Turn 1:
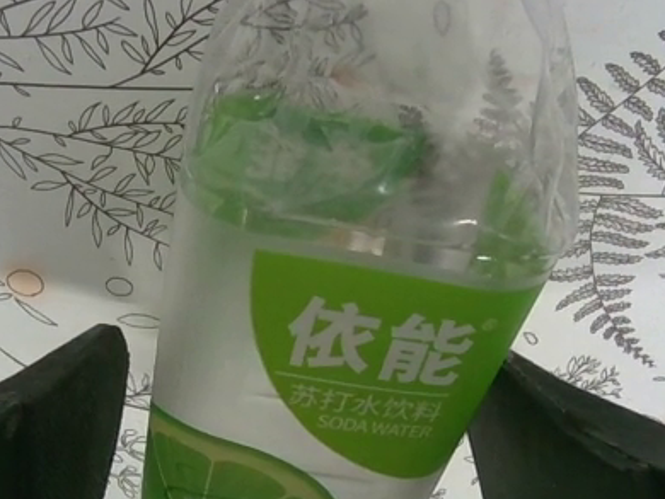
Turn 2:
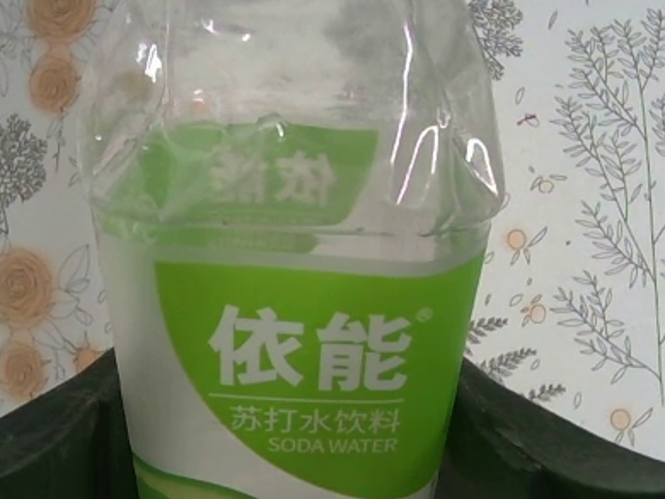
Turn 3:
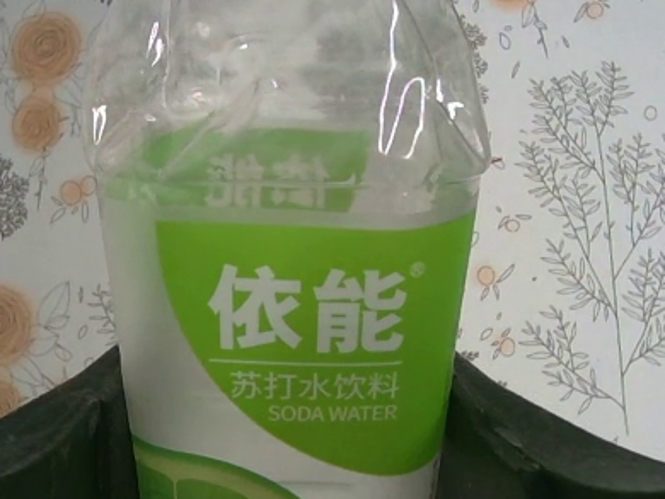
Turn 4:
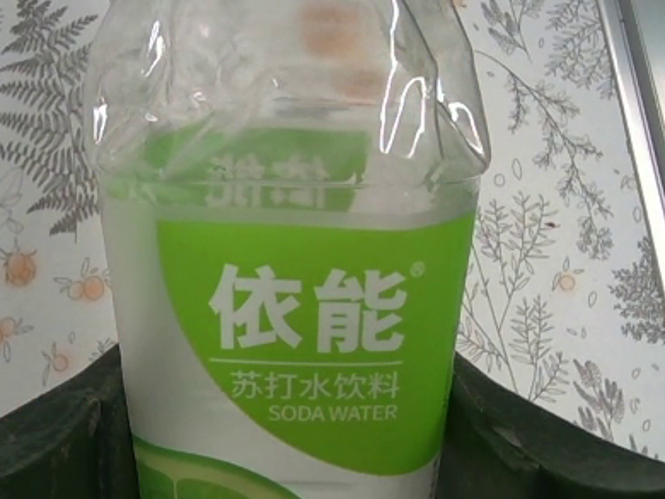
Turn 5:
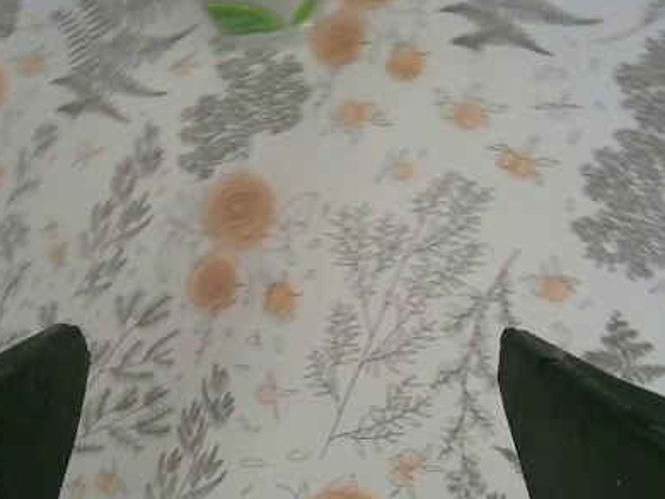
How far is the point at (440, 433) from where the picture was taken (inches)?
About 12.6 inches

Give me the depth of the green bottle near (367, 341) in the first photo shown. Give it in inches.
About 3.7 inches

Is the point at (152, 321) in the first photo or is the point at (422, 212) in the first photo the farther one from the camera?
The point at (152, 321) in the first photo

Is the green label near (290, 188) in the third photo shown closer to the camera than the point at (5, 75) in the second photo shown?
Yep

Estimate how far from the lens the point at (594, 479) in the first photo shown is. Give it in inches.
About 3.2 inches

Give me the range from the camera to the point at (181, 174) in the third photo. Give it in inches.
About 3.3 inches

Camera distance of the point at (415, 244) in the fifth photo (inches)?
About 13.2 inches

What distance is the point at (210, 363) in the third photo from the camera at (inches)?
About 3.5 inches

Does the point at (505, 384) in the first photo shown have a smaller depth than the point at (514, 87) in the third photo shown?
Yep

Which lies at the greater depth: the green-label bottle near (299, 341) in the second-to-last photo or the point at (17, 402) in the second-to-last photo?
The point at (17, 402) in the second-to-last photo

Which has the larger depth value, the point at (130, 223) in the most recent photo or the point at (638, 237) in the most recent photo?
The point at (130, 223) in the most recent photo

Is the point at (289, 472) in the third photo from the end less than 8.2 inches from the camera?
Yep

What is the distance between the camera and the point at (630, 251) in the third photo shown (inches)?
About 12.3 inches

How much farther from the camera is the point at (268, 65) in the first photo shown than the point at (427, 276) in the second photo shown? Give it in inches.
1.6 inches

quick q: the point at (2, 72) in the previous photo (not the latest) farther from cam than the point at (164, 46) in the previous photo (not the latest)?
Yep

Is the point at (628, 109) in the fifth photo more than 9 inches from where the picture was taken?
Yep

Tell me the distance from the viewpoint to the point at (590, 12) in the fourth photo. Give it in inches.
About 14.9 inches

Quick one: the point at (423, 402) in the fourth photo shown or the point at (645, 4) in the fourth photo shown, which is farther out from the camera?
The point at (645, 4) in the fourth photo shown

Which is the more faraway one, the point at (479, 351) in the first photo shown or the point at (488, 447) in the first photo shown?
The point at (488, 447) in the first photo shown

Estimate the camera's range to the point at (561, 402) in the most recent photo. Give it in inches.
About 4.5 inches

